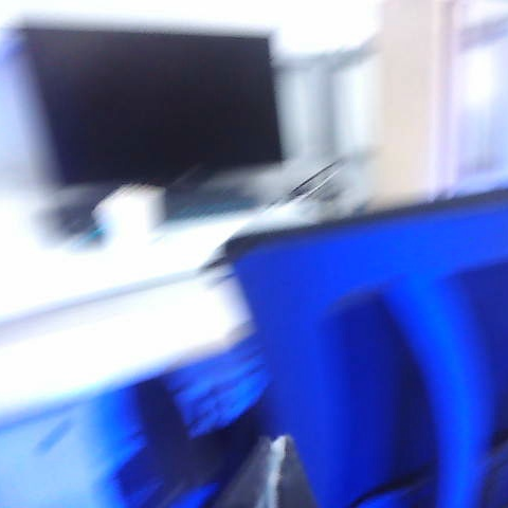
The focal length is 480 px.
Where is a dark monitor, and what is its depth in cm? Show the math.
Pixel: (147, 101)
Edges: (39, 105), (276, 105)
Size in the image = 276 - 39 = 237 px
Real size ~ 49.0 cm
Depth = focal length * real size / size in the image = 480 * 49.0 / 237 = 99.2 cm
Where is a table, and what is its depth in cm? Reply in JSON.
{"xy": [84, 340], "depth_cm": 65.2}
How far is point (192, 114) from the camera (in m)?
1.057
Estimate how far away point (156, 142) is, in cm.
103.5
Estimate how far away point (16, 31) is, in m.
0.846
